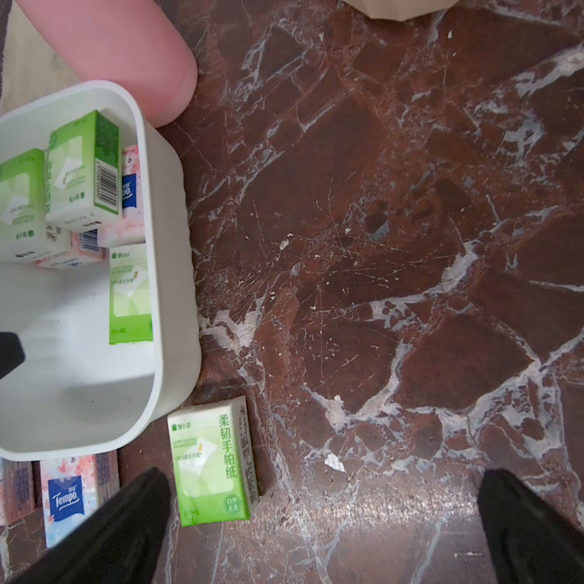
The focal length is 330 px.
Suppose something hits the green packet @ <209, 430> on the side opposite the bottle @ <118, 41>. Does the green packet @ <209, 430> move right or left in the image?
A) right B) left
B) left

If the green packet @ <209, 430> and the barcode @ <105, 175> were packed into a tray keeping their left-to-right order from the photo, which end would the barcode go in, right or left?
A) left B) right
A) left

